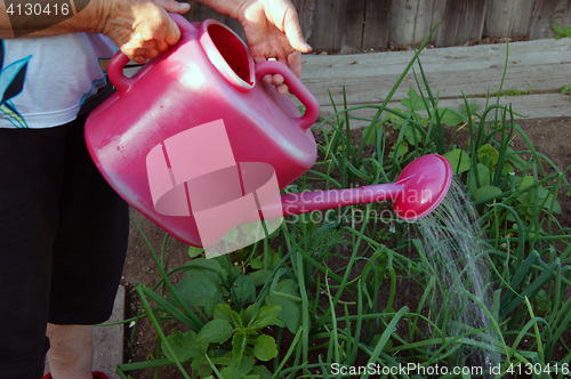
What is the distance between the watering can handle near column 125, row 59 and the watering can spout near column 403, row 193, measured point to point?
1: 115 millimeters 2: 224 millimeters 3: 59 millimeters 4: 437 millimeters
4
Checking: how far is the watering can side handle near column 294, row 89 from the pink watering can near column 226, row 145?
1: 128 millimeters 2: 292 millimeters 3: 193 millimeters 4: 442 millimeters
1
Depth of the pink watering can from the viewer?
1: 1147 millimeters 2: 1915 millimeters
1
